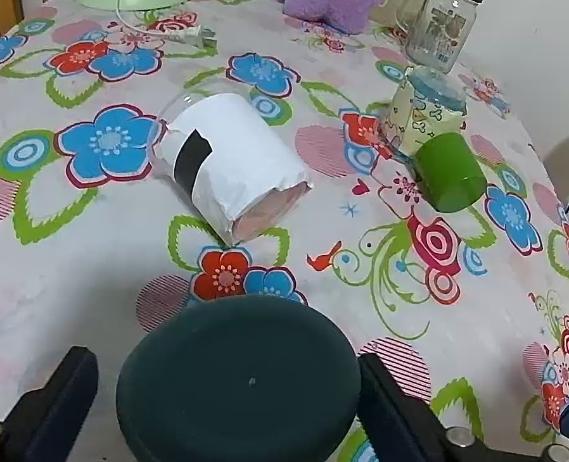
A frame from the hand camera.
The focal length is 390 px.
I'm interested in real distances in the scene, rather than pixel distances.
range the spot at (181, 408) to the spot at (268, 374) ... 2.2 centimetres
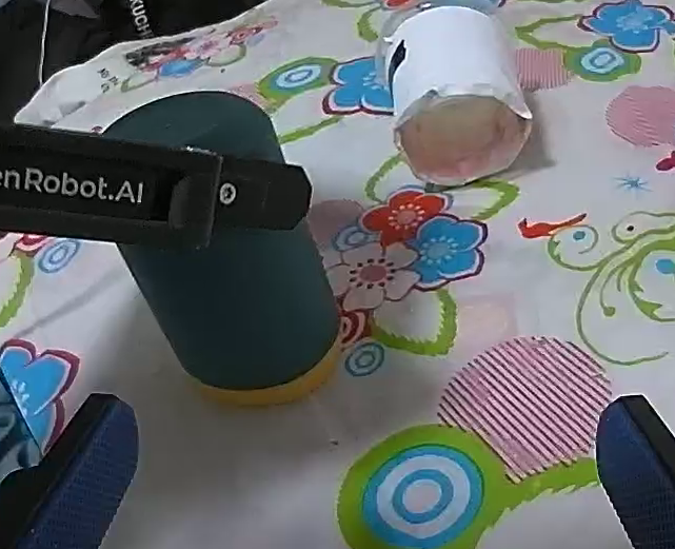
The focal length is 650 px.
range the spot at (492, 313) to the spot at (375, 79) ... 21.4 centimetres
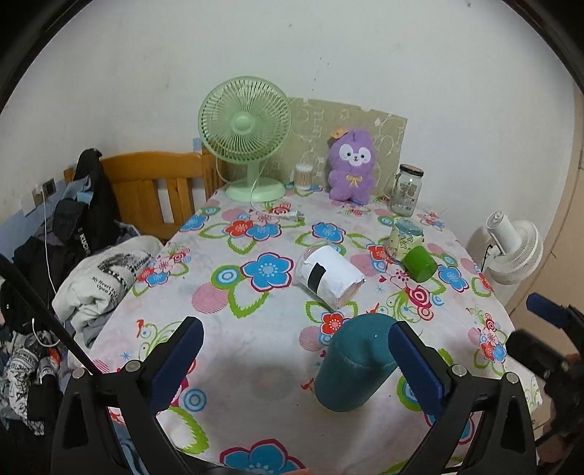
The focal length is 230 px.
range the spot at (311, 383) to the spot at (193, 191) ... 75.6 centimetres
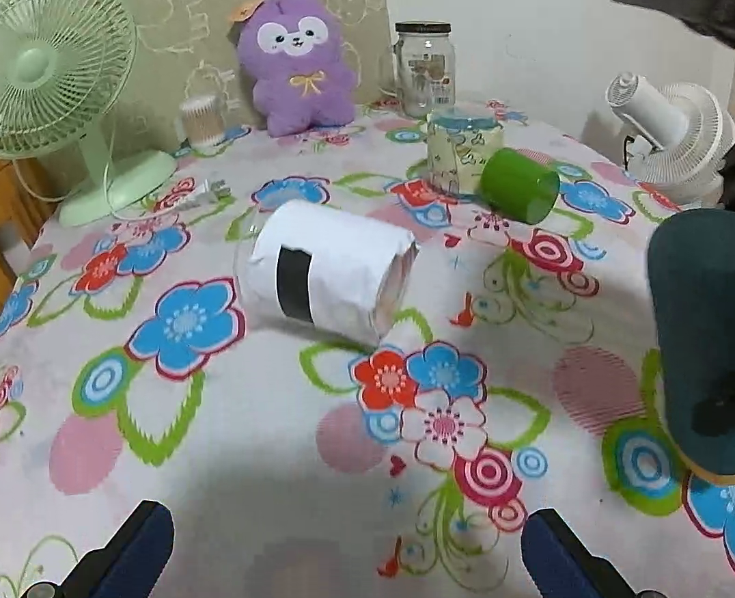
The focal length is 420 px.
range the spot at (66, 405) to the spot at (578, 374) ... 31.3 centimetres
